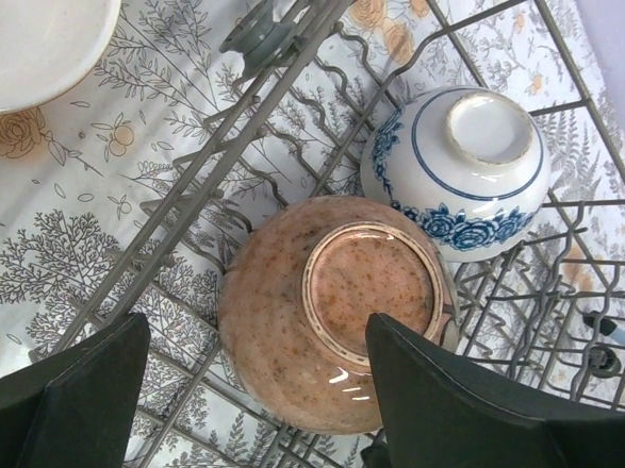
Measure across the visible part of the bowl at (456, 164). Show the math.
Real span ≈ 10.3 cm
Opposite edges: (394, 112), (531, 220)
Span in the image = sqrt((531 - 394)^2 + (220 - 112)^2) = 174 px
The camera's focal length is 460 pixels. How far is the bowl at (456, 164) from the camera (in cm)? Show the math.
Depth = focal length * real span / span in the image = 460 * 10.3 / 174 = 27.2 cm
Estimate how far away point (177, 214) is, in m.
0.25
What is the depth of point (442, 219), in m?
0.26
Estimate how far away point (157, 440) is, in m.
0.24
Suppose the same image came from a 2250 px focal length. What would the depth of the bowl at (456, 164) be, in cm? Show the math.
Depth = focal length * real span / span in the image = 2250 * 10.3 / 174 = 133.2 cm
